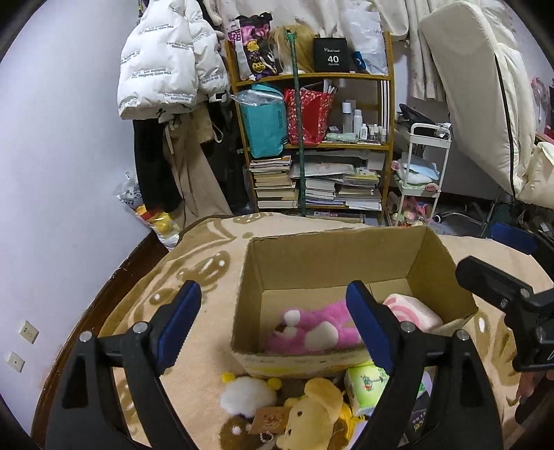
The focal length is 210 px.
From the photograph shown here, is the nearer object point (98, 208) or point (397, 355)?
point (397, 355)

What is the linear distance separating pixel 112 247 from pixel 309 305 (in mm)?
1050

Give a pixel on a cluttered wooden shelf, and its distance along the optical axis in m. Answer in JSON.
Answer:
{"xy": [312, 138], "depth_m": 0.867}

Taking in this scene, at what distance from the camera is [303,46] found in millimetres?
651

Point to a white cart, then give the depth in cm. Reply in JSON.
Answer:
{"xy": [422, 173], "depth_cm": 72.3}

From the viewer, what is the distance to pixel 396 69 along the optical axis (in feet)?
2.480

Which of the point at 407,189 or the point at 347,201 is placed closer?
the point at 407,189

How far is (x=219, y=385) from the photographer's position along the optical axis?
0.679 feet

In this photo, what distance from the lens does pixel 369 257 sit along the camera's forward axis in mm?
268

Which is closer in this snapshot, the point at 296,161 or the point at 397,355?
the point at 397,355

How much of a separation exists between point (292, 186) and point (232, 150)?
1.183 ft

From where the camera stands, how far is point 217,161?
1.024 metres

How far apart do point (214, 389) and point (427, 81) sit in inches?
49.61

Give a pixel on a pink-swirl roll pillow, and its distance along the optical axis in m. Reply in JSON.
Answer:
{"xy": [411, 311], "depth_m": 0.185}

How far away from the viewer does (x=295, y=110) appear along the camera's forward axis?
0.798m

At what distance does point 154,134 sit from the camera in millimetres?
743

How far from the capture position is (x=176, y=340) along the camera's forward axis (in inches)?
2.92

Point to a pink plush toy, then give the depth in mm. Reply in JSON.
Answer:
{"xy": [312, 332], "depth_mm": 212}

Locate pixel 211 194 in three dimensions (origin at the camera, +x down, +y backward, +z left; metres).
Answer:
(-0.158, -1.016, 0.308)

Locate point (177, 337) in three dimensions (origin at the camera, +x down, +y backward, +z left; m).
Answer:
(0.048, -0.076, 0.041)

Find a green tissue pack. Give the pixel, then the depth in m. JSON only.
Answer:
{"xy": [366, 387], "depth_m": 0.143}

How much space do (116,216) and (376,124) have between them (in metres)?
1.430

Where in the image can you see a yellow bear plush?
[315, 412]
